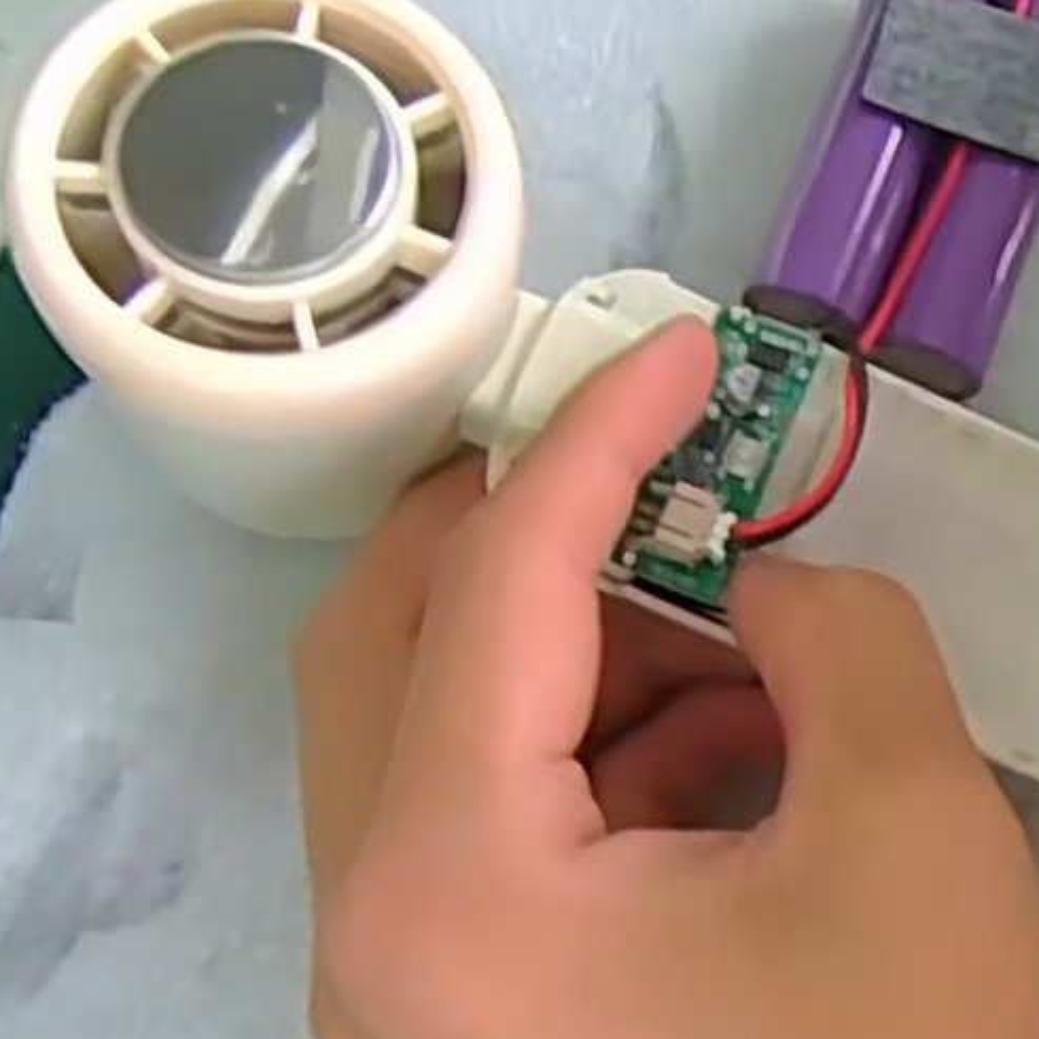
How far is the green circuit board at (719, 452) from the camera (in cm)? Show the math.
Opposite edges: (766, 317), (662, 603)
Real size ≈ 3.9 cm
Size in the image = sqrt((766 - 662)^2 + (603 - 317)^2) = 304 px
Focal length ≈ 1440 px
Distance from the camera = focal length * real size / size in the image = 1440 * 3.9 / 304 = 18.5 cm
